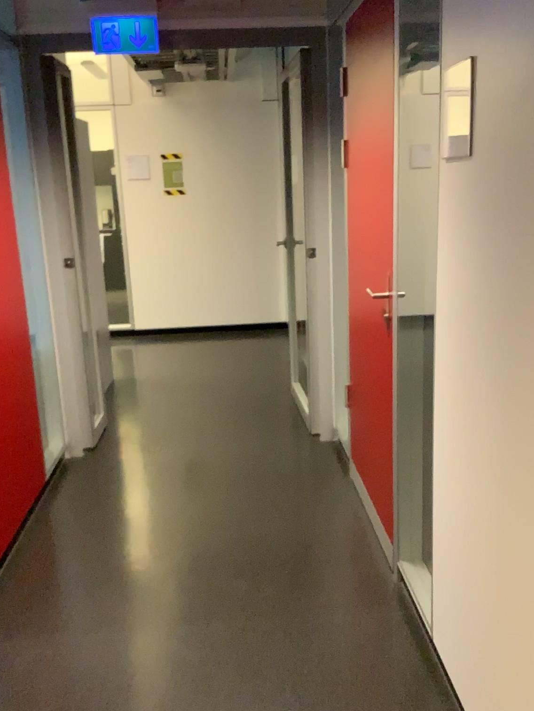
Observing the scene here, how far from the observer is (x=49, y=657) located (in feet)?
7.87

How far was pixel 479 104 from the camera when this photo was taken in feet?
5.39

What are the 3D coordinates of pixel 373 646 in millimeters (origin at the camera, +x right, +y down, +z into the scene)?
(337, 921, 2379)

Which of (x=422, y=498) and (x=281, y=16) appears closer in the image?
(x=422, y=498)

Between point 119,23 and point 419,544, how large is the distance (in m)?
2.81

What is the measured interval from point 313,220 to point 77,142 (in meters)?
1.38

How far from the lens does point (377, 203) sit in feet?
8.71

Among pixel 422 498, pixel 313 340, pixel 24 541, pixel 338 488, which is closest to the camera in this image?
pixel 422 498

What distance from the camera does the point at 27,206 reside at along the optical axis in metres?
3.51

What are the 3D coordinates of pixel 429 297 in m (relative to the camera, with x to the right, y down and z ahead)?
(0.50, -0.18, 2.33)

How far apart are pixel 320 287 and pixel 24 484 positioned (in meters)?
1.92

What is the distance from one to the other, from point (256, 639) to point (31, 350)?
175cm

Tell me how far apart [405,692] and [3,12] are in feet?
11.3

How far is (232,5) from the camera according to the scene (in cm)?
365

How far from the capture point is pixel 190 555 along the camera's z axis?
3023 mm

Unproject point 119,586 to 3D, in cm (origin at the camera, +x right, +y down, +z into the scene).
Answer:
(-55, 86, 280)

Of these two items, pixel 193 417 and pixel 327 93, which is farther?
pixel 193 417

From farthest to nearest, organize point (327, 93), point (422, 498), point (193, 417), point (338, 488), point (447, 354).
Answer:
point (193, 417) > point (327, 93) > point (338, 488) > point (422, 498) > point (447, 354)

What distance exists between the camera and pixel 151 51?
374 centimetres

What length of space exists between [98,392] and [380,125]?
2617 mm

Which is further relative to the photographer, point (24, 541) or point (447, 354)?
point (24, 541)

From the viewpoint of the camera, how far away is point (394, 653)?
7.65ft

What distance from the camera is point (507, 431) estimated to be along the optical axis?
5.08 feet
